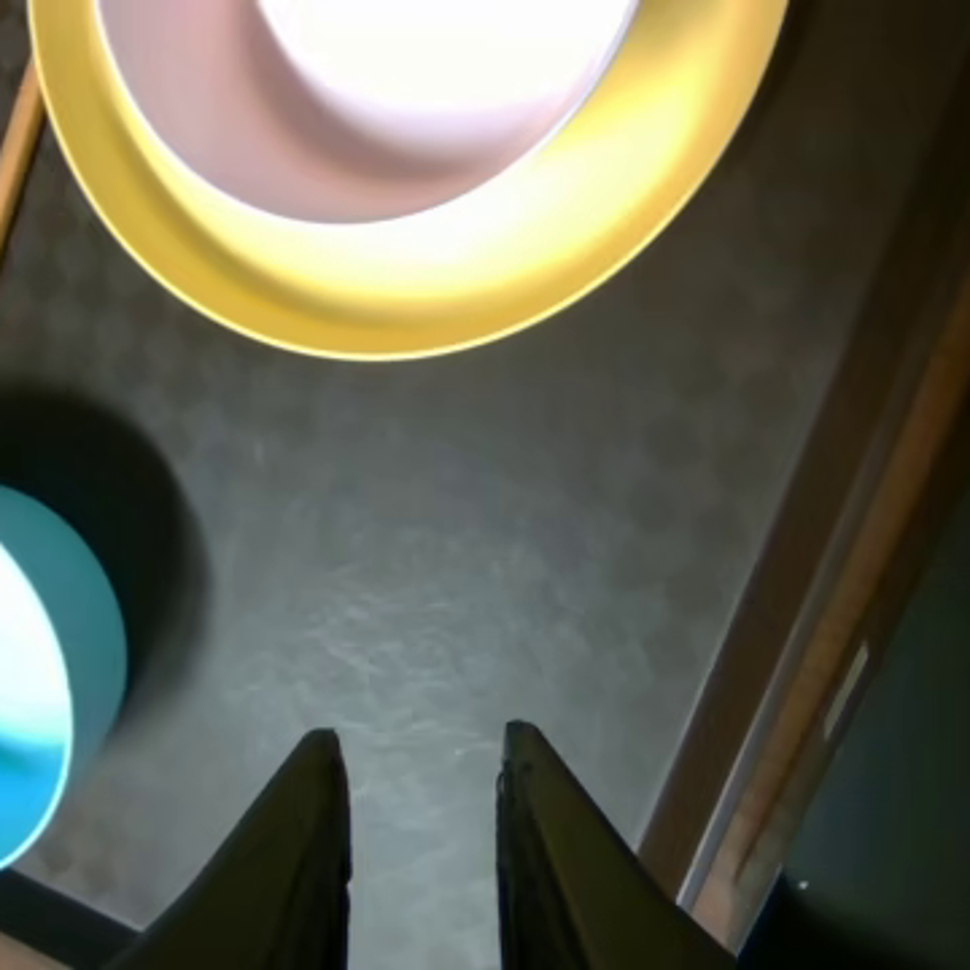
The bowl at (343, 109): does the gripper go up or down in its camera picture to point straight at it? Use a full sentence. For pointing at the bowl at (343, 109), the required shift in the wrist image is up.
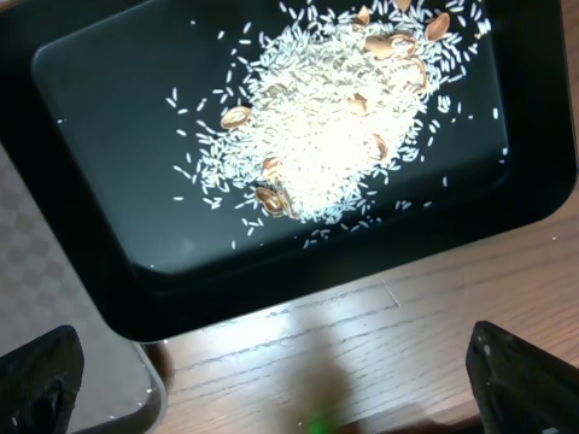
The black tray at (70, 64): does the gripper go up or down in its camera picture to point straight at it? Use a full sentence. For pointing at the black tray, the required shift in the wrist image is up.
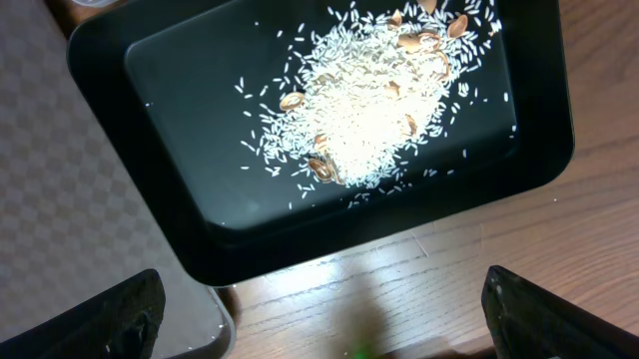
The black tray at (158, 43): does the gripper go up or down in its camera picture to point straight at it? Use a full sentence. For pointing at the black tray, the required shift in the wrist image is up.
